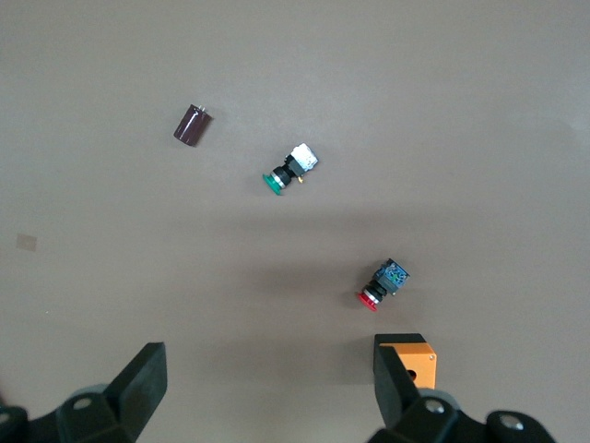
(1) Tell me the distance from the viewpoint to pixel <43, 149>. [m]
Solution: Pixel <43, 149> sits about 0.524 metres away.
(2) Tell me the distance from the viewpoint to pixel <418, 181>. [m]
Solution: Pixel <418, 181> sits about 0.531 metres away.
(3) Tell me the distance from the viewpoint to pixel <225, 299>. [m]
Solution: Pixel <225, 299> sits about 0.563 metres away.
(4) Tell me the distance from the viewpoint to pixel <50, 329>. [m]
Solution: Pixel <50, 329> sits about 0.572 metres away.
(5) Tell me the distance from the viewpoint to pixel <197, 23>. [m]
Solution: Pixel <197, 23> sits about 0.493 metres away.
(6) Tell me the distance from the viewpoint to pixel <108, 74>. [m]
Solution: Pixel <108, 74> sits about 0.505 metres away.
